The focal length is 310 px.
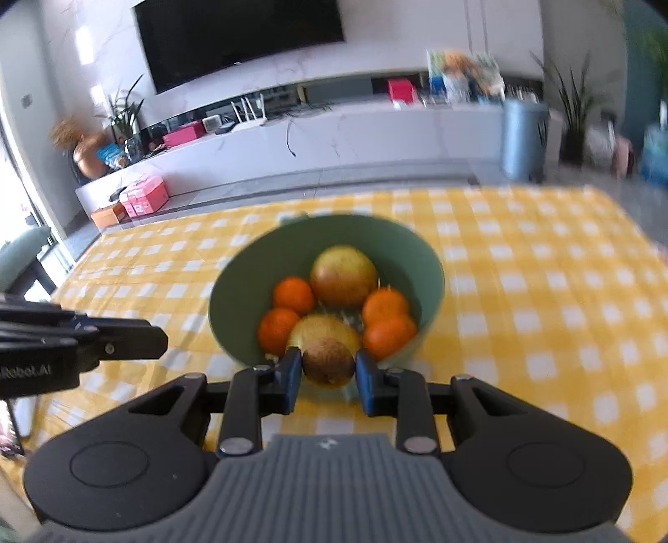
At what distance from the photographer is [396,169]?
1532 mm

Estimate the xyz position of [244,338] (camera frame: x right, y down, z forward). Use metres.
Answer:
(-0.079, 0.052, 0.280)

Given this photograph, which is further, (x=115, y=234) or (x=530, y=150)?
(x=530, y=150)

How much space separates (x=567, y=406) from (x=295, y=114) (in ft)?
5.860

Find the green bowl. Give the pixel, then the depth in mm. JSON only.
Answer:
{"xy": [432, 267], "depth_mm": 254}

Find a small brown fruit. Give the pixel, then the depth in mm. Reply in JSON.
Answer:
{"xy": [329, 361], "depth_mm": 133}

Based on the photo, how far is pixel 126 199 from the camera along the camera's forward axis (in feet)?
5.571

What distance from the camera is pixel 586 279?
29.3 centimetres

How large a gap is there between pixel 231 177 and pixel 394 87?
3.555 feet

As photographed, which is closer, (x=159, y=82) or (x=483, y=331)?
(x=483, y=331)

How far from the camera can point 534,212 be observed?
411mm

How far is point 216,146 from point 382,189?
0.992 metres

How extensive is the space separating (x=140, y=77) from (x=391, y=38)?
1.626 metres

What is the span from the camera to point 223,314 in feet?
0.874

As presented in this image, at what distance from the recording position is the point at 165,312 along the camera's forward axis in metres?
0.383

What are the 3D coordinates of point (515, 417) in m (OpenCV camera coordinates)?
(0.045, 0.033, 0.061)

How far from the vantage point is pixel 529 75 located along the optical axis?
1.280 meters

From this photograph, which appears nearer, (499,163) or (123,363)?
(123,363)

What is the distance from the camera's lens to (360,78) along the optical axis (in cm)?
155.1
